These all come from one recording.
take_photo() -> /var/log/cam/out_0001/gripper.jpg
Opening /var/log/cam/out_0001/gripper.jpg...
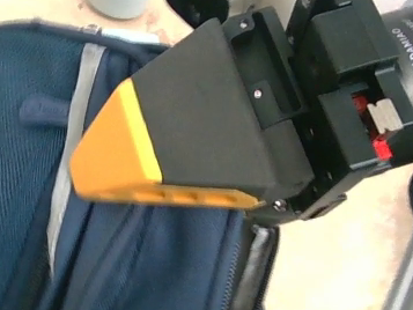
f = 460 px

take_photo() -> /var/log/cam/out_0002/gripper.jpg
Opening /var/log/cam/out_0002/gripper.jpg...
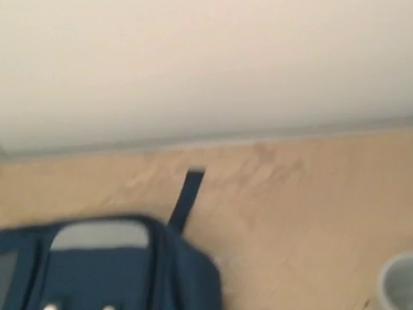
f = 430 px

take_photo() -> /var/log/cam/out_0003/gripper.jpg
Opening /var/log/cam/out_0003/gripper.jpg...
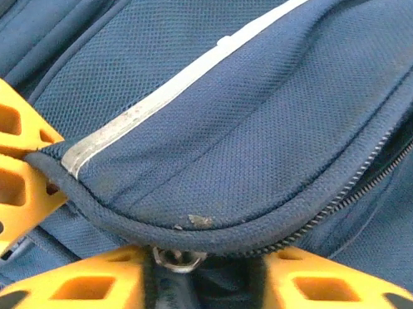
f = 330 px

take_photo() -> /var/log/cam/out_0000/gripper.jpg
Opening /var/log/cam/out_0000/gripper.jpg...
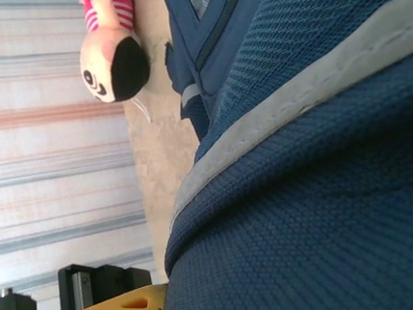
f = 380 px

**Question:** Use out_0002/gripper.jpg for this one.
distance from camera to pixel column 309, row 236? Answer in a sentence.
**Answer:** Measured from the camera, pixel column 309, row 236 is 50.2 centimeters away.

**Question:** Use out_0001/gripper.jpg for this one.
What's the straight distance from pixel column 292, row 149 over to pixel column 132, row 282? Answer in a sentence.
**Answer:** Measured in 3D, the distance from pixel column 292, row 149 to pixel column 132, row 282 is 7.6 centimeters.

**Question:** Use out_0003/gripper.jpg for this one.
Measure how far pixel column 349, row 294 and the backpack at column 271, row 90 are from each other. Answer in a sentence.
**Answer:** The Euclidean distance from pixel column 349, row 294 to the backpack at column 271, row 90 measures 5.1 centimeters.

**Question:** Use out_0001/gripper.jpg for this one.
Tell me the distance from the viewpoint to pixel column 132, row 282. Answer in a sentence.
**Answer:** From the lens, pixel column 132, row 282 is about 16.2 centimeters away.

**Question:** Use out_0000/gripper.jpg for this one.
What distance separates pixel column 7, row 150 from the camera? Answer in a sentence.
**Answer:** Seen from the camera, pixel column 7, row 150 lies at a depth of 63.2 centimeters.

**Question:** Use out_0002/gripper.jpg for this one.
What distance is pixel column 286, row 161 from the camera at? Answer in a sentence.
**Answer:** The camera is separated from pixel column 286, row 161 by 59.2 centimeters.

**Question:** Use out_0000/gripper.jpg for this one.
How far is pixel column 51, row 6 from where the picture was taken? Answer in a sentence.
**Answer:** As far as I can tell, pixel column 51, row 6 is 70.5 centimeters from the camera.

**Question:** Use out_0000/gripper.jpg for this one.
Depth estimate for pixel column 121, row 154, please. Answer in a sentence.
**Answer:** As far as I can tell, pixel column 121, row 154 is 70.8 centimeters from the camera.

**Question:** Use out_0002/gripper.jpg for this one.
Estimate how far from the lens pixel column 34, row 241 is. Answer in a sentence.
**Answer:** Seen from the camera, pixel column 34, row 241 lies at a depth of 50.1 centimeters.

